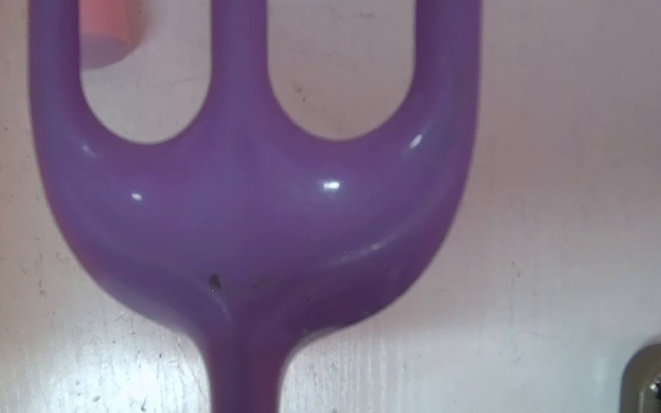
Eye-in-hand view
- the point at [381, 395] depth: 0.161 meters
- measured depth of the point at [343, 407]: 0.158 meters
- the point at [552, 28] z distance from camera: 0.166 meters
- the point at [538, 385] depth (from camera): 0.174 meters
